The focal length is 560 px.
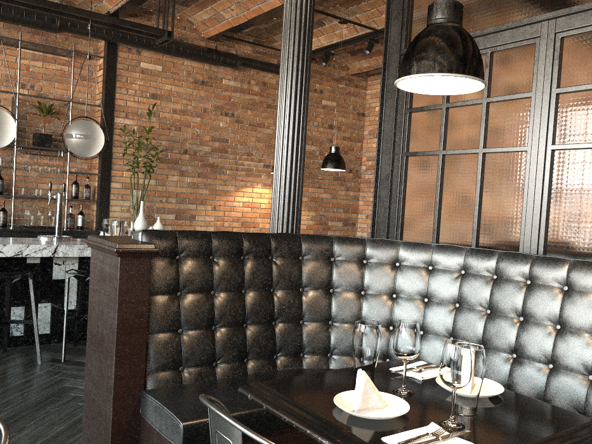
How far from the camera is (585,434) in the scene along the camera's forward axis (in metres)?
1.65

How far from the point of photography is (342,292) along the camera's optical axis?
3.10m

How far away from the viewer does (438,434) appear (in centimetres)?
153

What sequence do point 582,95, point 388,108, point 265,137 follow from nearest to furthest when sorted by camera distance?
point 582,95 → point 388,108 → point 265,137

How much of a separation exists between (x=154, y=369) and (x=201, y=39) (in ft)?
19.2

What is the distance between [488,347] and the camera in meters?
2.68

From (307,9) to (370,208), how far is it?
568 cm

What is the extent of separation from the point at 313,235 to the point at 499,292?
40.4 inches

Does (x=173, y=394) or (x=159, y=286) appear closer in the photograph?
(x=173, y=394)

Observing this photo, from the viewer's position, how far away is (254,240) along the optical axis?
2961mm

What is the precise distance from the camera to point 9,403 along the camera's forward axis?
3578 mm

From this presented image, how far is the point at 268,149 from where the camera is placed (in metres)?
8.19

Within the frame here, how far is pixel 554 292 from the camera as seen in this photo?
8.15ft

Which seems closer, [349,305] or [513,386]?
[513,386]

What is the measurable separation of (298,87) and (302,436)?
6.91 ft

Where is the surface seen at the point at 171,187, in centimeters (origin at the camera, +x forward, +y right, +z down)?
(737, -163, -45)

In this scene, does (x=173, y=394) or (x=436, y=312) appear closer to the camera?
(x=173, y=394)

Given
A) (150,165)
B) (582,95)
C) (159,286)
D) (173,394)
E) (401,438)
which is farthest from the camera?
(150,165)

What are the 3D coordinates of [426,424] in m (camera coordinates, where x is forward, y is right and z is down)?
(1.62, 0.38, 0.59)

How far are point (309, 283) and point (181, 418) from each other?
1116 millimetres

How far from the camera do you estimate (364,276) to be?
122 inches

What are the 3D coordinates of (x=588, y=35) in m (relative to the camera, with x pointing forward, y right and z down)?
(2.88, 1.51, -0.96)

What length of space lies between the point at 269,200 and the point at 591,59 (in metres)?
5.74
